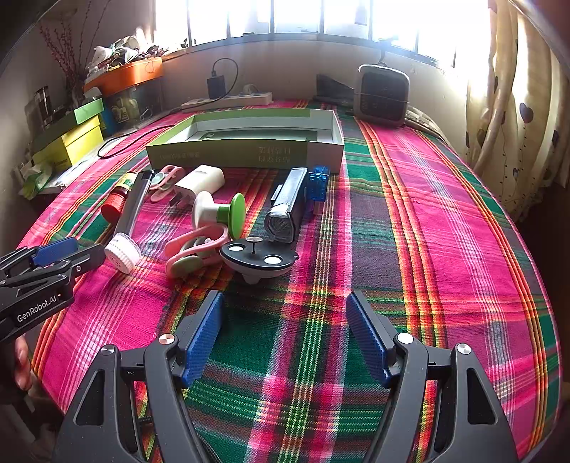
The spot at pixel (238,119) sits 32.2 centimetres from the camera.
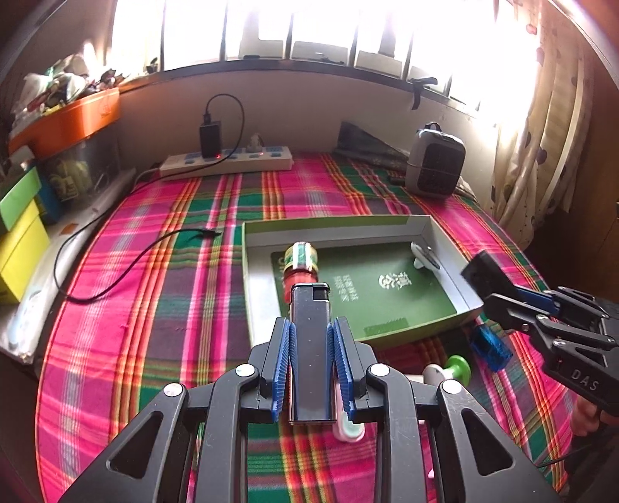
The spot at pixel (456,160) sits 35.5 centimetres from the camera.
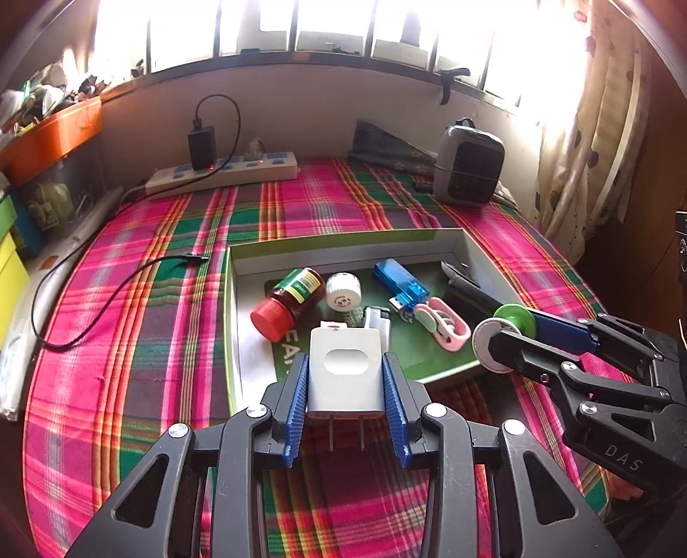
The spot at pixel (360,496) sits 12.2 centimetres from the camera.
